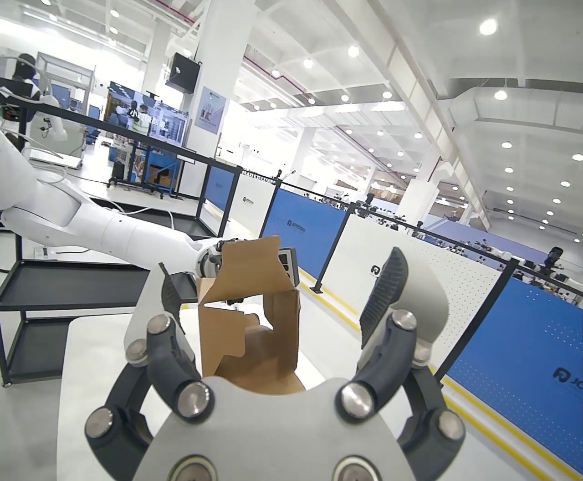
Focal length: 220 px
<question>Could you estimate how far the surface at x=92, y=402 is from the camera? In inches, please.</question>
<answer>Roughly 14.9 in</answer>
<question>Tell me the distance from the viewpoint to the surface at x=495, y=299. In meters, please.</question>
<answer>Roughly 1.419 m</answer>
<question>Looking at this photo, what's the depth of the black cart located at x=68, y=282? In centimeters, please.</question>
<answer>Roughly 86.5 cm</answer>
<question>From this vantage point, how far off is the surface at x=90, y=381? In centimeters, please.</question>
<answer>Roughly 41.2 cm</answer>
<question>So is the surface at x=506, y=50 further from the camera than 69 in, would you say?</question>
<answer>Yes</answer>
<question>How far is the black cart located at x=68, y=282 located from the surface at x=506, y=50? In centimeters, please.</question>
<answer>Roughly 566.4 cm</answer>
